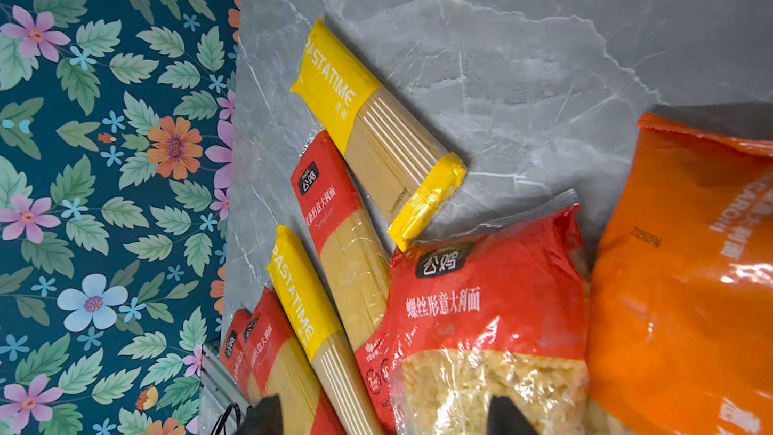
Input: With pixel columns counted from the left edge, is the orange bag at pixel (729,358)'s column minus the centre column negative or positive?
Output: Positive
Input: To move the orange bag at pixel (729,358) toward the frame edge it is already nearest, should the wrist yaw right or left?
Output: Left
